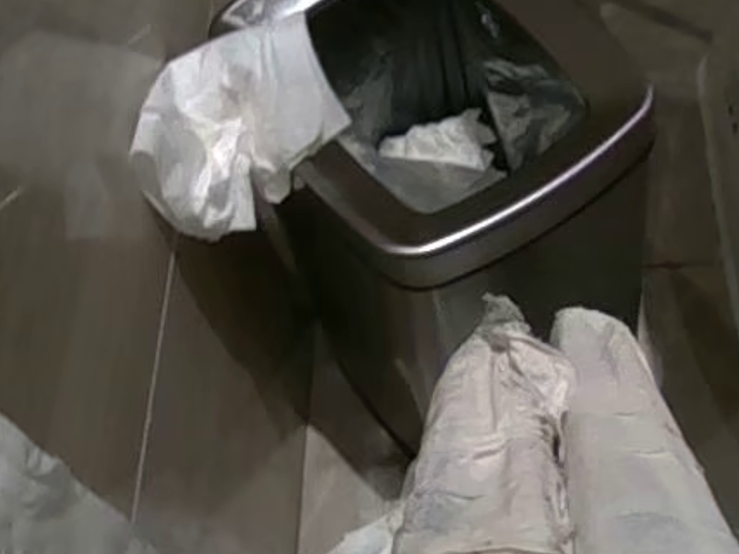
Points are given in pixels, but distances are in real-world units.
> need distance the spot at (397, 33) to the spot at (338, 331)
187mm
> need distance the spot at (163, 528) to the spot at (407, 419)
231mm
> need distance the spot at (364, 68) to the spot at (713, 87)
380mm
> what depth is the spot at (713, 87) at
960mm
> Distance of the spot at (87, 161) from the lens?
510mm
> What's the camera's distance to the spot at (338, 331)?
721mm
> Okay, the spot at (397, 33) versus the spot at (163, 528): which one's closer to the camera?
The spot at (163, 528)
